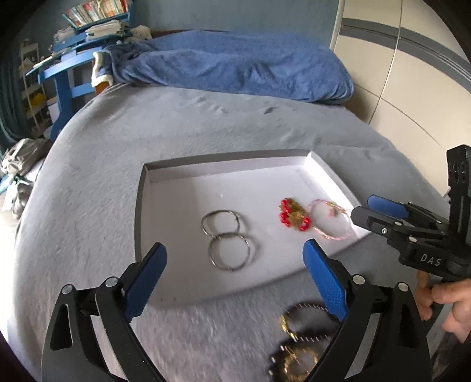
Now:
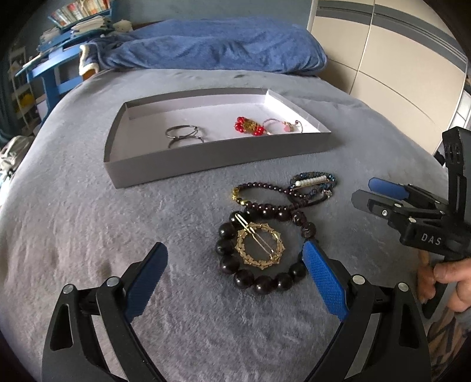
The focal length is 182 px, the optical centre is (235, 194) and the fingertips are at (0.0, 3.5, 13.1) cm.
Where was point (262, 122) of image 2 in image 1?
[306, 206]
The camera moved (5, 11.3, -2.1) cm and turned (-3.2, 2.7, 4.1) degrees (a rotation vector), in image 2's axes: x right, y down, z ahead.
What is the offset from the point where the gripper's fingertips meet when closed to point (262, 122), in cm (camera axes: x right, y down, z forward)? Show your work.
Match in image 1: (306, 206)
Lens distortion: small
Corrected for the turn = (306, 206) rotated by (3.2, -2.7, -4.1) degrees = (297, 191)
Disparity in y = 191 − 122 = 69 px
Pixels from centre = 191 − 194 = -3 px
Depth = (focal length × move down − pixels from centre × move ahead) / disparity = (182 × 11.3 − (-3) × (-2.1)) / 69 = (2056.6 − 6.3) / 69 = 2050.3 / 69 = 29.7 cm
Right of the camera ≈ 4.6 cm
Down from the camera ≈ -12.4 cm
Offset = (right, down, depth) − fingertips = (4.6, -12.4, 29.7) − (0.0, 3.5, 13.1) = (4.6, -15.9, 16.6) cm
Is that point where the fingertips would close? no
